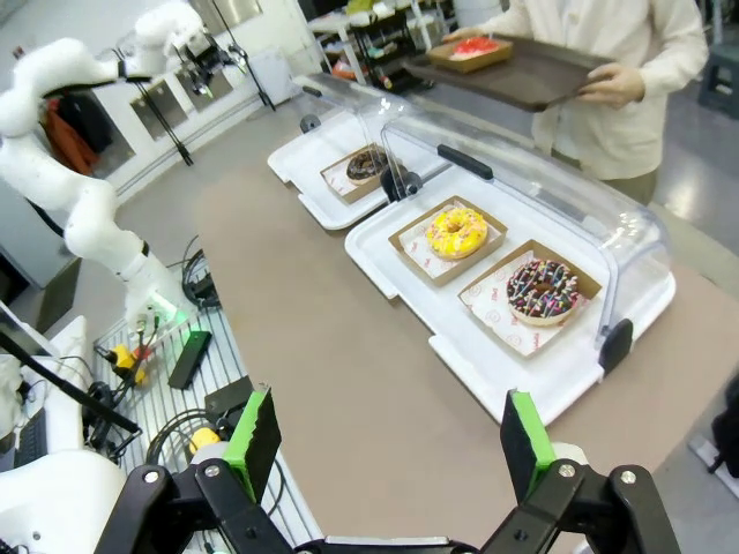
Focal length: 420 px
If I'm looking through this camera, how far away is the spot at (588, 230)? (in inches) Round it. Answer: 14 inches
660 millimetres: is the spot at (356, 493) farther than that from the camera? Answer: No
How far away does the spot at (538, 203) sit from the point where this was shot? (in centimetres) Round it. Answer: 40 centimetres
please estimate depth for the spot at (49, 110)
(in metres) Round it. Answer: 2.87 metres
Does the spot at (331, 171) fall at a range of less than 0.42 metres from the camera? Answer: No
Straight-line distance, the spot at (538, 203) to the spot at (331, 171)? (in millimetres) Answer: 571 millimetres
